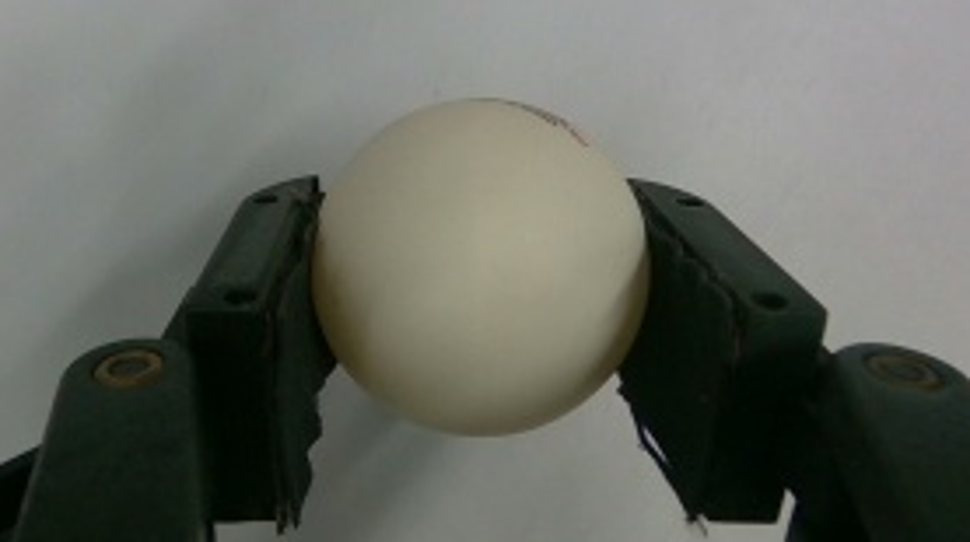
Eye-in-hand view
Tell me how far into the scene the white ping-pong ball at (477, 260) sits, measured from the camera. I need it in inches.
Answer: That's 2.7 inches.
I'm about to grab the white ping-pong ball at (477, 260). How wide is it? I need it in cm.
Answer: Best guess: 3.4 centimeters.
